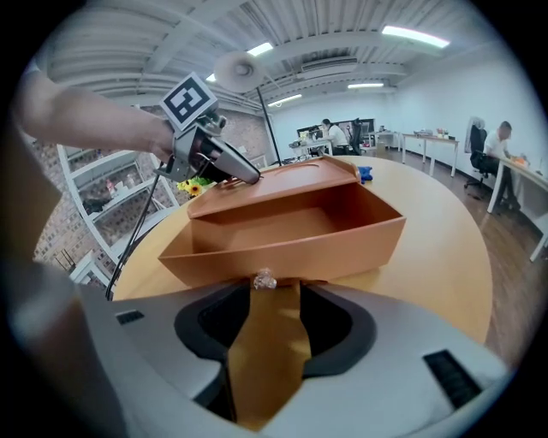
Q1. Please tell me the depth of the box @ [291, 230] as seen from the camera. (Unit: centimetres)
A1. 20.2 cm

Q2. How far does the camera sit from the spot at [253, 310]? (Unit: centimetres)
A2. 11.0 cm

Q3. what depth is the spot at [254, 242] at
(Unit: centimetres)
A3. 19.5 cm

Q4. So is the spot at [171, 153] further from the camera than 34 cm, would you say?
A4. nope

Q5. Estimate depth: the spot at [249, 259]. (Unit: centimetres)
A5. 9.5 cm

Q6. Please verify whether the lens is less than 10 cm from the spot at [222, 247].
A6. nope

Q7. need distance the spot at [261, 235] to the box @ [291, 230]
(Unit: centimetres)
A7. 4.9 cm

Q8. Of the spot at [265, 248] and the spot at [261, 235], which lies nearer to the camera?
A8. the spot at [265, 248]

